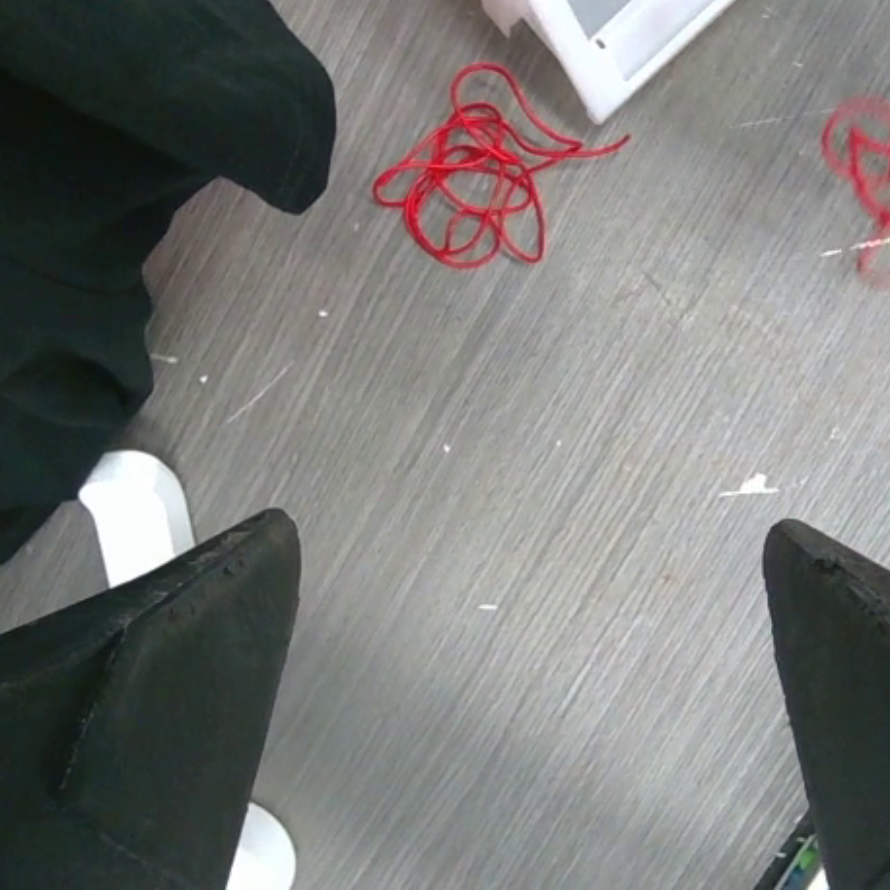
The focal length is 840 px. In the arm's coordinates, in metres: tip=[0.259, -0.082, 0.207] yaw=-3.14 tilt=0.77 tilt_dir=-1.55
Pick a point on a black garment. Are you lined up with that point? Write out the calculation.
Black garment: pixel (103, 55)
Spot straight below the gripper: (545, 421)
Offset right in the image ~ -0.078 m
Offset up in the image ~ 0.085 m
Image right, in the arm's axes = (cos(yaw), sin(yaw)) = (cos(-3.14), sin(-3.14)) = (-1.000, -0.002)
Image up, in the arm's axes = (-sin(yaw), cos(yaw)) = (0.002, -1.000)
Move = offset right * image right + offset up * image up = -0.078 * (-1.000, -0.002) + 0.085 * (0.002, -1.000) = (0.078, -0.085) m
Target = tip + move = (0.259, -0.082) + (0.078, -0.085) = (0.337, -0.167) m
Length of the move = sqrt(0.078**2 + (-0.085)**2) = 0.115 m
Lined up (within 0.02 m)? 0.115 >= 0.02, so no
